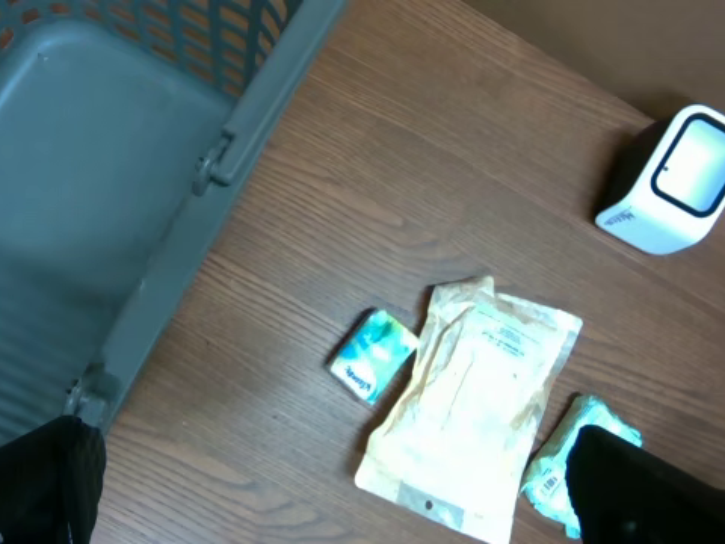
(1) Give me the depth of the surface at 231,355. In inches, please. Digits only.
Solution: 17.4
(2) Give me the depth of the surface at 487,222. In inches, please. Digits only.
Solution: 20.2
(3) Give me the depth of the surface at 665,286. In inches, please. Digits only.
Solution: 21.5
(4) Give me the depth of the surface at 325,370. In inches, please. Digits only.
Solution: 18.1
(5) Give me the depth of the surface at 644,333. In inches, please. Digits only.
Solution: 21.0
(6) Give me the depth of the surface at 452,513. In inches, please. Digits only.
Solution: 17.6
